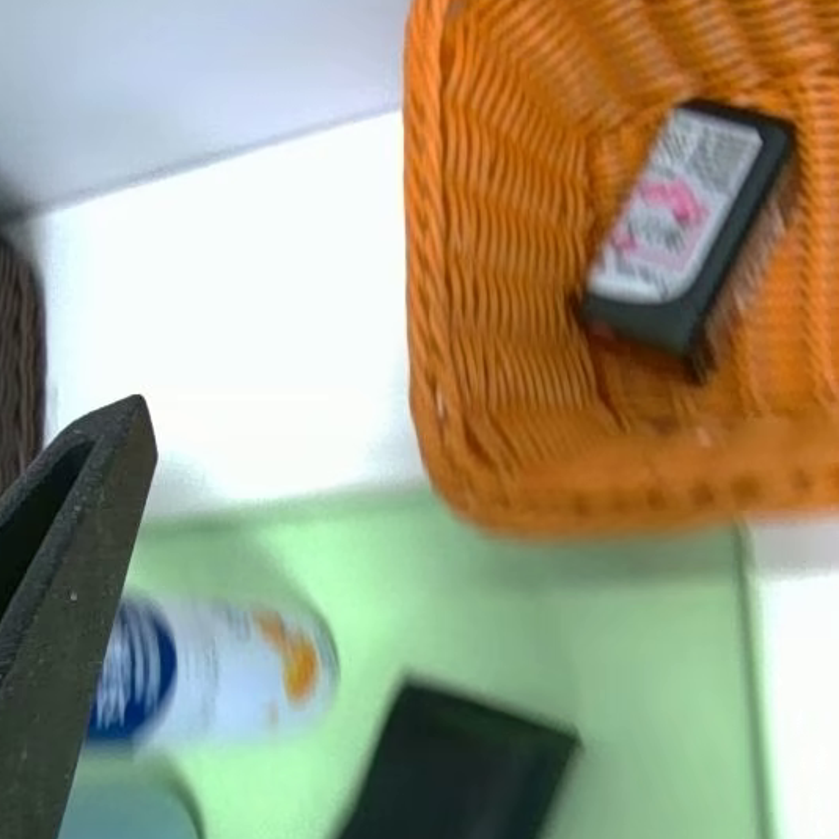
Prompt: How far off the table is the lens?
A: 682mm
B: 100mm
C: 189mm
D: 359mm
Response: D

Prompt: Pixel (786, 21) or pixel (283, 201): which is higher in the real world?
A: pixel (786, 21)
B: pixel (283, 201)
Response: A

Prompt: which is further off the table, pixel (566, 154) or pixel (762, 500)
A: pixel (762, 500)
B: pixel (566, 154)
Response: A

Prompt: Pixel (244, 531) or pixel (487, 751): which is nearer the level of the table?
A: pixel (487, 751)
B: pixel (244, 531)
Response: B

